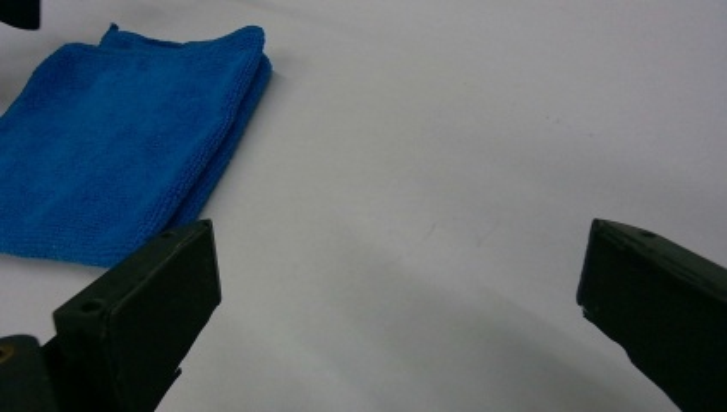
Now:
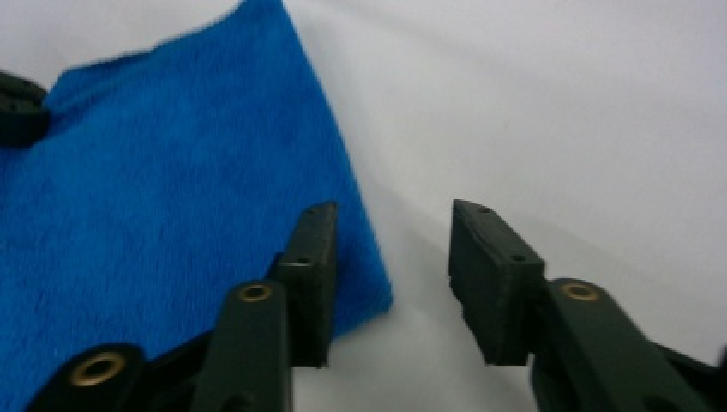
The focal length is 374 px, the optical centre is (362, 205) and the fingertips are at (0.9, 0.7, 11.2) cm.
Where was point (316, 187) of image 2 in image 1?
[194, 64]
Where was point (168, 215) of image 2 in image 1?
[107, 90]
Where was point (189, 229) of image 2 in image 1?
[124, 87]
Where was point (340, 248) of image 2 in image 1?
[189, 84]
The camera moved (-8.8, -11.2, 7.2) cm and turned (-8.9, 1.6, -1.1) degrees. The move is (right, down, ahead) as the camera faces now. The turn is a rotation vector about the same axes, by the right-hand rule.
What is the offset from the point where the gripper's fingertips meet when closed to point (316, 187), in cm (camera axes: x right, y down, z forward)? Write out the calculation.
Same point in image 1: (194, 64)
Lens distortion: small
Without the rotation = (194, 64) rotated by (8.9, -1.6, 1.1) degrees = (171, -13)
Disparity in y = -13 - 187 = -200 px
Pixels from centre = -13 - 205 = -218 px
Depth = (focal length * move down - pixels from centre * move ahead) / disparity = (374 * (-11.2) - (-218) * 7.2) / (-200) = (-4188.8 - (-1569.6)) / (-200) = -2619.2 / (-200) = 13.1 cm
Right of the camera = (x - centre x) * depth / focal length = (316 - 362) * 13.1 / 374 = -1.6 cm
Down from the camera = (y - centre y) * depth / focal length = (187 - 205) * 13.1 / 374 = -0.6 cm
From the fingertips = (right, down, depth) - fingertips = (-1.6, -0.6, 13.1) - (0.9, 0.7, 11.2) = (-2.5, -1.3, 1.9) cm
Is that point where the fingertips would close? no
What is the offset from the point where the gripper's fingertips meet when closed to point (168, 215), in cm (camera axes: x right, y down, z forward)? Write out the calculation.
Same point in image 1: (107, 90)
Lens distortion: small
Without the rotation = (107, 90) rotated by (8.9, -1.6, 1.1) degrees = (77, 14)
Disparity in y = 14 - 215 = -201 px
Pixels from centre = 14 - 205 = -191 px
Depth = (focal length * move down - pixels from centre * move ahead) / disparity = (374 * (-11.2) - (-191) * 7.2) / (-201) = (-4188.8 - (-1375.2)) / (-201) = -2813.6 / (-201) = 14.0 cm
Right of the camera = (x - centre x) * depth / focal length = (168 - 362) * 14.0 / 374 = -7.3 cm
Down from the camera = (y - centre y) * depth / focal length = (215 - 205) * 14.0 / 374 = 0.4 cm
From the fingertips = (right, down, depth) - fingertips = (-7.3, 0.4, 14.0) - (0.9, 0.7, 11.2) = (-8.2, -0.3, 2.8) cm
Is that point where the fingertips would close? no
